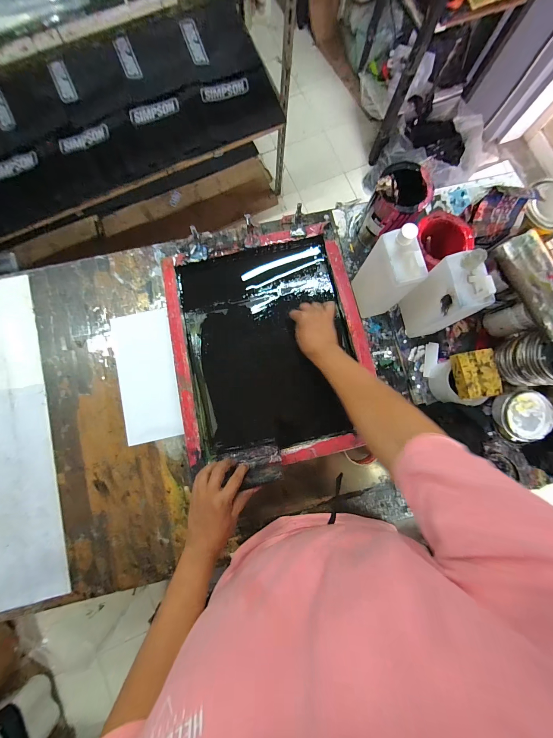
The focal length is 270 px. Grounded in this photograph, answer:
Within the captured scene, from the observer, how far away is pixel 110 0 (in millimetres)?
731

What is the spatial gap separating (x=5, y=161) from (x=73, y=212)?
0.289m

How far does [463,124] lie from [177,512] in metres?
2.166

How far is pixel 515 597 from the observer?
16.3cm

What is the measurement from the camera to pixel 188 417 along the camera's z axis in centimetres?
55.6

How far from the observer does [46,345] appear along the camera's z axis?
0.642 metres

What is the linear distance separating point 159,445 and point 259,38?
203.7 cm

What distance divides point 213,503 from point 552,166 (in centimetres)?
261.3

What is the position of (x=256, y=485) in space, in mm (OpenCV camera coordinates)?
(-34, 203, 475)

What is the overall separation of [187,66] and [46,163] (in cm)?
73.0

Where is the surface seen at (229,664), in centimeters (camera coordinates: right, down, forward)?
(-3.8, 24.0, 22.1)

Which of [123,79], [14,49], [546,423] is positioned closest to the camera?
[546,423]

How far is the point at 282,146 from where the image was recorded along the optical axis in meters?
1.354

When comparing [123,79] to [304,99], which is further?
[304,99]

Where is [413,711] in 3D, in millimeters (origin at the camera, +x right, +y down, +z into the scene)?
(78, 193, 153)

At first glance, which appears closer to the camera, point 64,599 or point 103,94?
point 64,599

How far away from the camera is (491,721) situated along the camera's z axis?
0.137 meters

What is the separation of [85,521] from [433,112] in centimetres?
233.4

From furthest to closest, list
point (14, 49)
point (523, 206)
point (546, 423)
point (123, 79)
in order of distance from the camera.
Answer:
point (123, 79) > point (14, 49) > point (546, 423) > point (523, 206)

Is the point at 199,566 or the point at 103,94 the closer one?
the point at 199,566

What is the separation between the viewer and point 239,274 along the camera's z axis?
25.11 inches

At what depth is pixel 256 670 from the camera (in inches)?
8.29

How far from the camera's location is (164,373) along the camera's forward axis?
0.643 meters
